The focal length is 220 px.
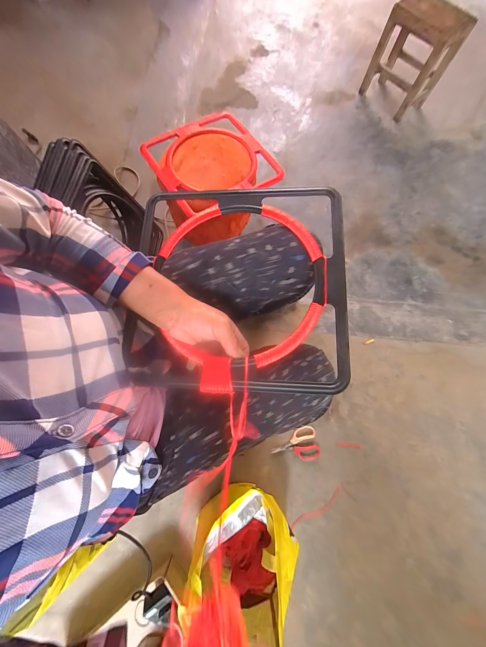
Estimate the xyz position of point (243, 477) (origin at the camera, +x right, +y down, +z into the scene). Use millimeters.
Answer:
(3, 455, 654)

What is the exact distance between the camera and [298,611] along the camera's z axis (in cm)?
57.4

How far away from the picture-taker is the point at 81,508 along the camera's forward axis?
20.4cm

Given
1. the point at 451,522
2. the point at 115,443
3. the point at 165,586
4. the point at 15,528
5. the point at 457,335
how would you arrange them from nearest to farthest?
the point at 15,528 < the point at 115,443 < the point at 165,586 < the point at 451,522 < the point at 457,335

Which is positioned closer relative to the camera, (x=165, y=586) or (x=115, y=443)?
(x=115, y=443)

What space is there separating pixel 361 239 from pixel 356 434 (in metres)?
0.740

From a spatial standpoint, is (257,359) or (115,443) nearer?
(115,443)

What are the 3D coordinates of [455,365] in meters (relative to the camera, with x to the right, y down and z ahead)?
(0.718, 0.141, 0.749)

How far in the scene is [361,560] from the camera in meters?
0.615

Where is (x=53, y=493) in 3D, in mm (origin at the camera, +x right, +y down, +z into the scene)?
(-159, 143, 186)

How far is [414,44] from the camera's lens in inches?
37.35

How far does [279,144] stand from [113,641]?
1523 mm

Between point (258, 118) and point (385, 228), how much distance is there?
838 millimetres

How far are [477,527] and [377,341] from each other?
22.68 inches

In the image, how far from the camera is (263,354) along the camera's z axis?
12.47 inches

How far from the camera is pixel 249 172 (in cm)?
67.6

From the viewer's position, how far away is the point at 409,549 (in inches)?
24.49

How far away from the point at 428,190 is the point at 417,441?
1.070m

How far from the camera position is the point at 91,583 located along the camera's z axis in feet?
1.897

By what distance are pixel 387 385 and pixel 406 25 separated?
1370mm

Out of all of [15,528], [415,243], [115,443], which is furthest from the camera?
[415,243]

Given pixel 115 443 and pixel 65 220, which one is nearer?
pixel 115 443

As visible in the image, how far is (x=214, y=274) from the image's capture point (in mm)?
342
